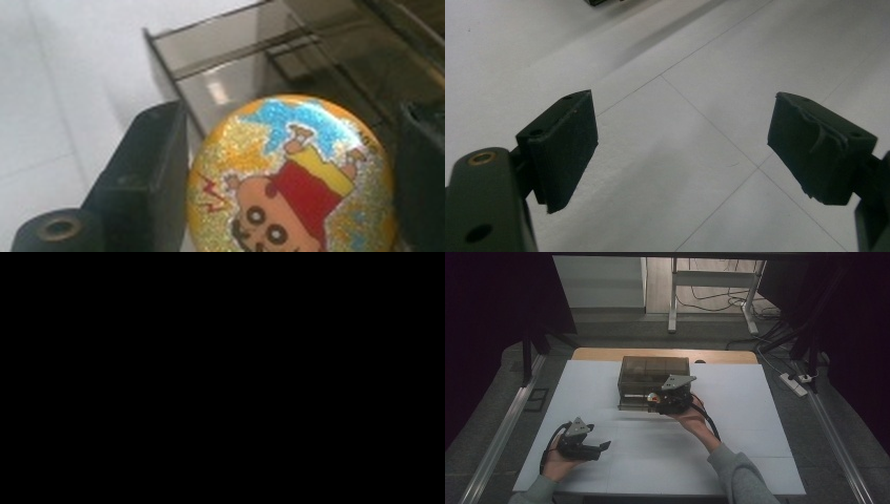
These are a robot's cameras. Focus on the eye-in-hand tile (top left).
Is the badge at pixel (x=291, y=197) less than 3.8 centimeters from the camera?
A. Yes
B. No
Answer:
B.
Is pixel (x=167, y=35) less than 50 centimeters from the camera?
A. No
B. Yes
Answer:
B.
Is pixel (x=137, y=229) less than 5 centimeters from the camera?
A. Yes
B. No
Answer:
B.
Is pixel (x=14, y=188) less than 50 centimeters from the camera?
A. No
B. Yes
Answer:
B.
